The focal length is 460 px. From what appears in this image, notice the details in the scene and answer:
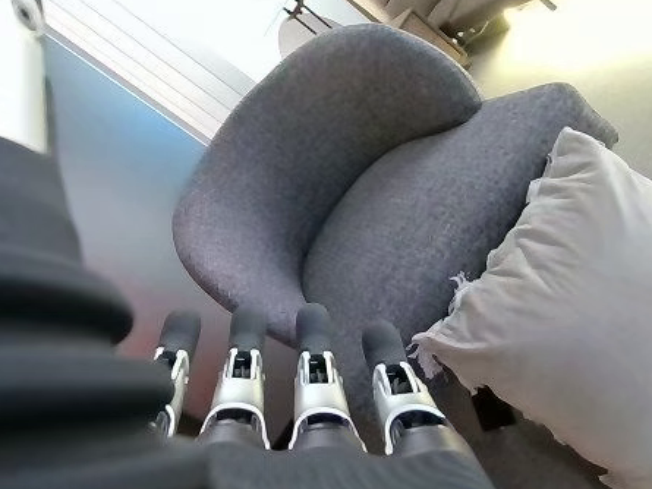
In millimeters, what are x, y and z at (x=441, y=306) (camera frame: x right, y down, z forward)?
(170, 92, 726)

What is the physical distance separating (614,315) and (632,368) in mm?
65

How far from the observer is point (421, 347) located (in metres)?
0.717

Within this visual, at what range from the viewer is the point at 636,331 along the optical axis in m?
0.616

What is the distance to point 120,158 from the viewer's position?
1.265m

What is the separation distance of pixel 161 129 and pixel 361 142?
0.591 m

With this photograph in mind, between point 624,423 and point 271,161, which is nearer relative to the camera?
point 624,423

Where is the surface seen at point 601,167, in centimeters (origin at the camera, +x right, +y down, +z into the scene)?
(36.0, -10.5, 66.7)

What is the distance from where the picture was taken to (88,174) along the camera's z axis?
1.241 m

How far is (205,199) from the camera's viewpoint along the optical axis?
1.152m

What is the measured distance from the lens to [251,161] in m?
1.224

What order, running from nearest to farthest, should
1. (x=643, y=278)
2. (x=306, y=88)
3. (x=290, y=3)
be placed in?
(x=643, y=278)
(x=306, y=88)
(x=290, y=3)

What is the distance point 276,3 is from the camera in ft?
6.930

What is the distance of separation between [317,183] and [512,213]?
0.598 m

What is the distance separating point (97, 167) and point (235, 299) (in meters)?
0.700

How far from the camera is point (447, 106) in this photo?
95.6 centimetres

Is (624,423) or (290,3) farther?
(290,3)

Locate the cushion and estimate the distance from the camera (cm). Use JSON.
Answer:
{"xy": [604, 336], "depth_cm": 61.8}
